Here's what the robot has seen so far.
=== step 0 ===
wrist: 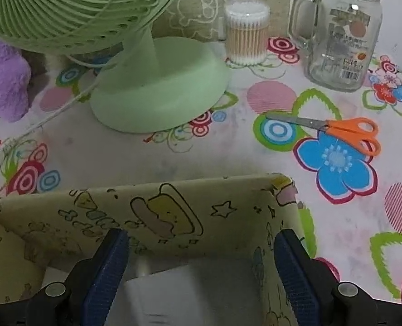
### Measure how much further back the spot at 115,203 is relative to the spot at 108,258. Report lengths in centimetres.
4.5

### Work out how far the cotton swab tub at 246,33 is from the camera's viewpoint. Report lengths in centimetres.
30.7

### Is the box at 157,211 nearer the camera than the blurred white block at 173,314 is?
Yes.

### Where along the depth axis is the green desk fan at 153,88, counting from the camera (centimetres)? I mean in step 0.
29.9

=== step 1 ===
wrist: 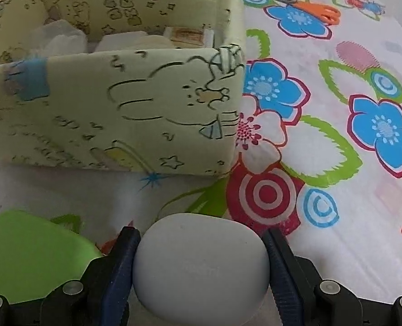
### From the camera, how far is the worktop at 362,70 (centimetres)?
23.9

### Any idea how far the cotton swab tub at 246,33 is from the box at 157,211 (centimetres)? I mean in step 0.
25.6

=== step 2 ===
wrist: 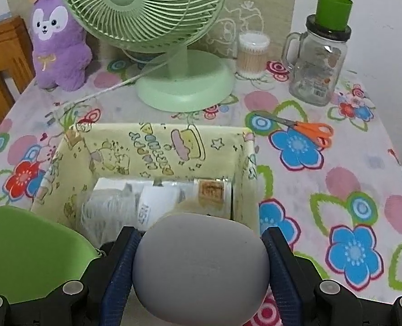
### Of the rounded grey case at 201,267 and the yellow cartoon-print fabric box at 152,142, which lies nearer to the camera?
rounded grey case

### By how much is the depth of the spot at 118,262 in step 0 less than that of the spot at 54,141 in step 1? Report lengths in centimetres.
4.6

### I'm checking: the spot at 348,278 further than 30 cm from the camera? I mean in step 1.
No.

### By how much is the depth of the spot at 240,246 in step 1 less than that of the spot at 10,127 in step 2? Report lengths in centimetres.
32.8

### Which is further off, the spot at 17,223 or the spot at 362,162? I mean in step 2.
spot at 362,162

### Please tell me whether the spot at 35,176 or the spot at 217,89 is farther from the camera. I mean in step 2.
spot at 217,89

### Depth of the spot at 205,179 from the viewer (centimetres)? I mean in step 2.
32.3

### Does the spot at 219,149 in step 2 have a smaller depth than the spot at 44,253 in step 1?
No.

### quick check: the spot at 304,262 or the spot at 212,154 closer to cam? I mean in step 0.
spot at 304,262

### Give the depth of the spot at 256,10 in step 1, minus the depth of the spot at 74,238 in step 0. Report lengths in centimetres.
13.1

